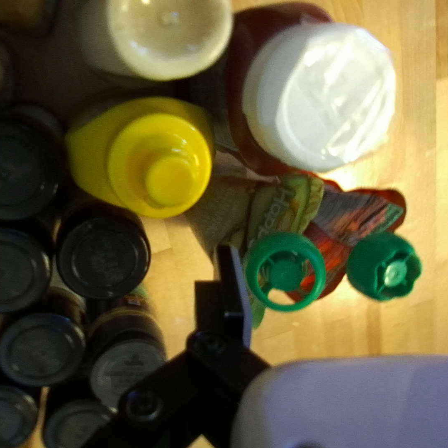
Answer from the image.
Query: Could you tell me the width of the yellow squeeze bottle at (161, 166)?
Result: 47 mm
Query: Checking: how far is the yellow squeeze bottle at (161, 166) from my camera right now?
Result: 147 mm
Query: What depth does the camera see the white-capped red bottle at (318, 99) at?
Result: 157 mm
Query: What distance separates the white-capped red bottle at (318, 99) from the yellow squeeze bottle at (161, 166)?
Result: 62 mm
